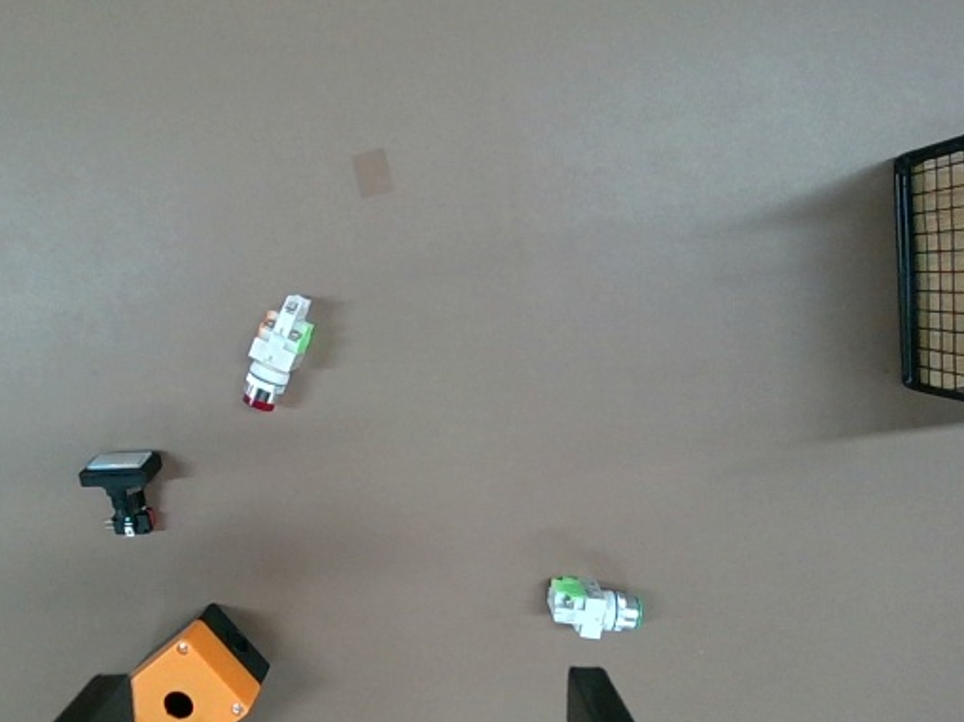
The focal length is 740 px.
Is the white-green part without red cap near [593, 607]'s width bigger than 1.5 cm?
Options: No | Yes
Yes
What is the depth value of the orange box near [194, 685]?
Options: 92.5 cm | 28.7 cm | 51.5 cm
51.5 cm
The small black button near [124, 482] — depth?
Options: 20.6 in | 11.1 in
20.6 in
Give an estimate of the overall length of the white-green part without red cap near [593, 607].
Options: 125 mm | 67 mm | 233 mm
67 mm
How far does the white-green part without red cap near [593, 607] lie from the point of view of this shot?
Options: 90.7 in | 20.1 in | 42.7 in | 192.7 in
20.1 in
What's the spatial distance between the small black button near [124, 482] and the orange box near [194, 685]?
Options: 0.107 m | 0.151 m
0.151 m
